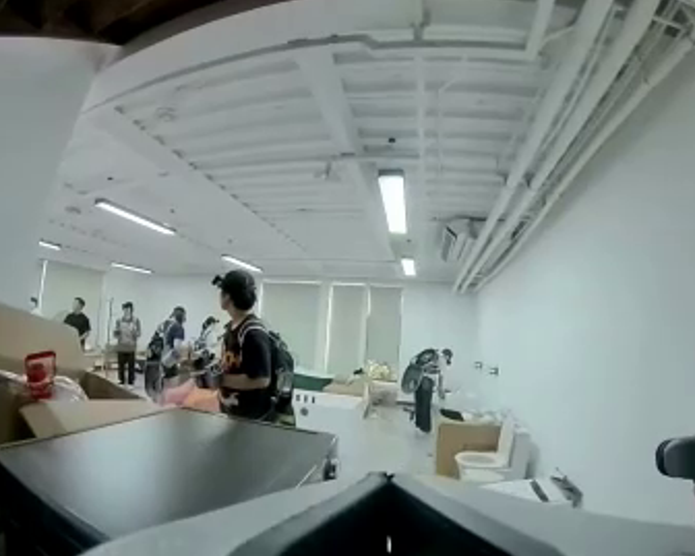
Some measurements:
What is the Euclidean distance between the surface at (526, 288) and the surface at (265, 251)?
The real-world distance between the surface at (526, 288) and the surface at (265, 251) is approximately 4.05m.

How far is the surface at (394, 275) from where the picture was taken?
The surface at (394, 275) sits 5.33m from the camera.

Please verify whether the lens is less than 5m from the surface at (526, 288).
Yes

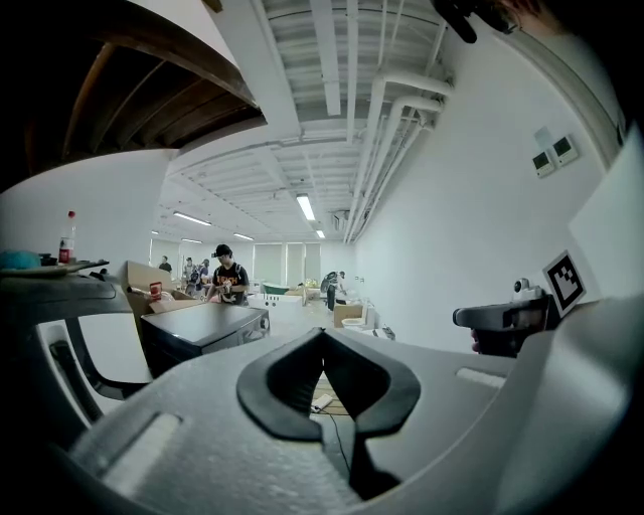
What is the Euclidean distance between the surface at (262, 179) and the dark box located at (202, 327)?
The real-world distance between the surface at (262, 179) and the dark box located at (202, 327) is approximately 2.48m.

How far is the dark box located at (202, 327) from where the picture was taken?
The dark box located at (202, 327) sits 0.58m from the camera.

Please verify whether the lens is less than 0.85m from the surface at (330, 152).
No

